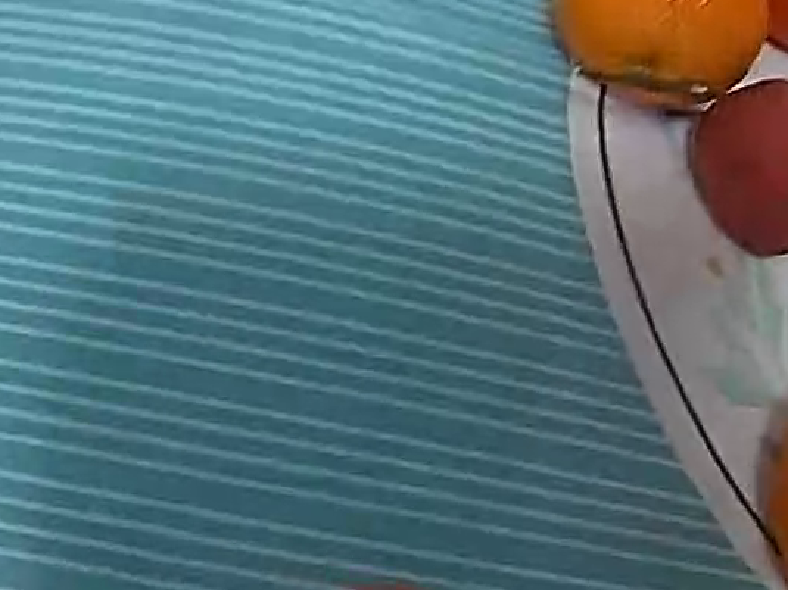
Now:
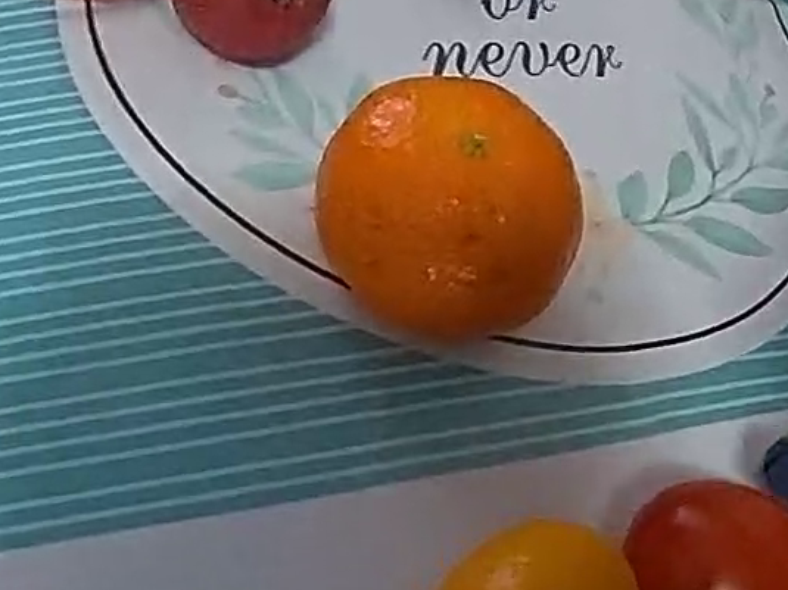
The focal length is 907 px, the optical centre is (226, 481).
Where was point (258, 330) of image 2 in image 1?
[678, 553]
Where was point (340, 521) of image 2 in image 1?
out of view
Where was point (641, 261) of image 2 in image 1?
out of view
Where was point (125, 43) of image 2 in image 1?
[630, 162]
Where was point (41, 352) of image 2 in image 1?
[480, 499]
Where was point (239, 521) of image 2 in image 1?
out of view
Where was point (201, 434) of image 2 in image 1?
out of view
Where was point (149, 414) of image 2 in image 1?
out of view
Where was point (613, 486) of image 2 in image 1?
out of view
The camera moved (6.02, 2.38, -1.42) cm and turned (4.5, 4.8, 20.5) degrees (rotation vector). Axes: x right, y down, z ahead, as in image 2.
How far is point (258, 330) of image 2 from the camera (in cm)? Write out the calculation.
Same point in image 1: (678, 553)
Lens distortion: too large to triangulate
Depth by eye ≈ 15.7 cm
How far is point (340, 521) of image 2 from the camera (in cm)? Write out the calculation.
Same point in image 1: out of view, so can't triangulate
Depth by eye ≈ 14.8 cm
